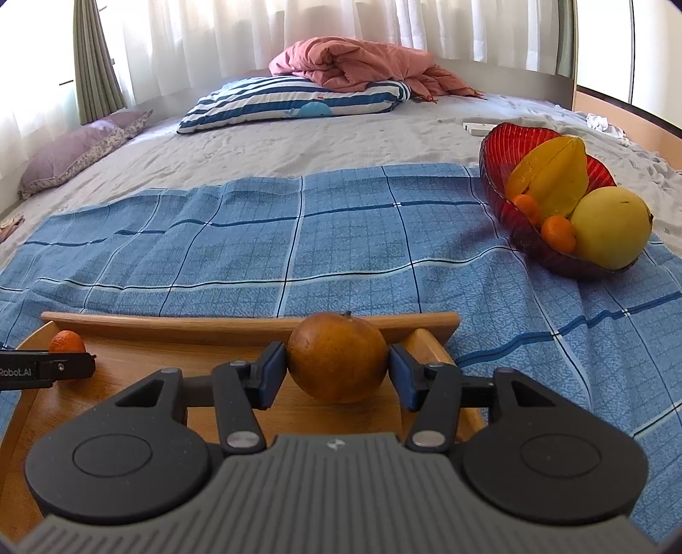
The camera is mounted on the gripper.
Would the point at column 585, row 284 be more than 50cm from the camera in this shot? True or false? -> False
Which is closest to the camera between the point at column 291, row 524 and the point at column 103, row 163? -> The point at column 291, row 524
How much distance separates the camera from the point at column 98, row 258? -> 30.4cm
